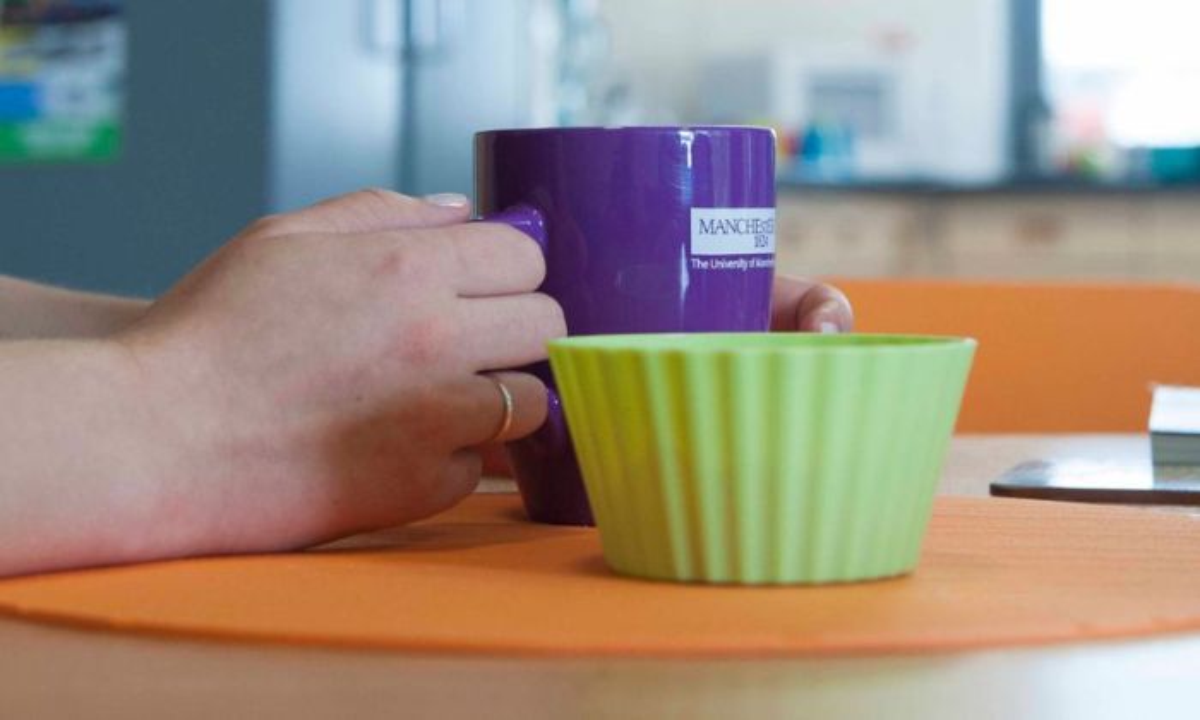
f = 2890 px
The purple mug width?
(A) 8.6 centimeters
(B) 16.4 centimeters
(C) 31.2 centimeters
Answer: (A)
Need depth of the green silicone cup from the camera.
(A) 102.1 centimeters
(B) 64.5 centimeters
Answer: (B)
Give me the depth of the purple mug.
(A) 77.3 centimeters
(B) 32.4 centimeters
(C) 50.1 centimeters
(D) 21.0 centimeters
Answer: (A)
